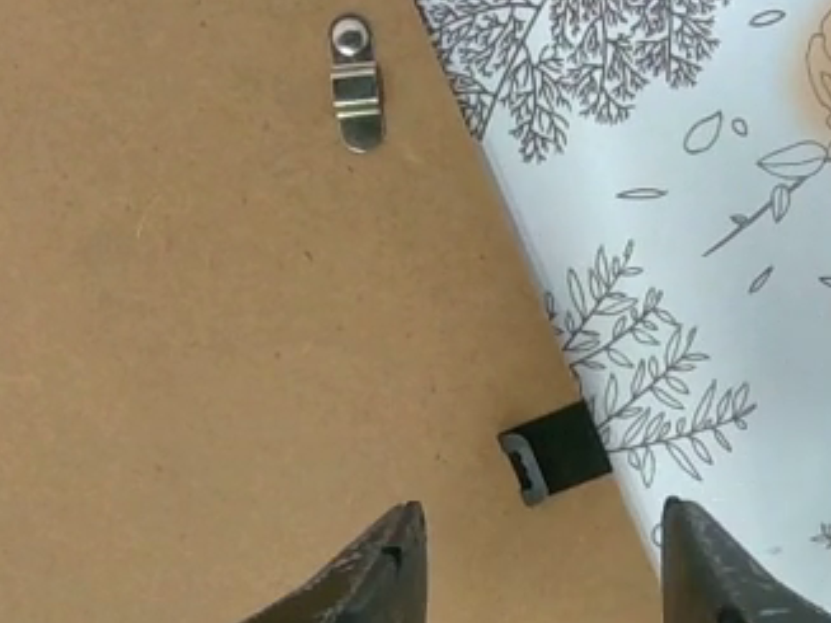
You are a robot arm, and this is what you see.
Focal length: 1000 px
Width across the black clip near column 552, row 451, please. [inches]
0.7 in.
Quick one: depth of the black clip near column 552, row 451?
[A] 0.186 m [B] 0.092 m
[A]
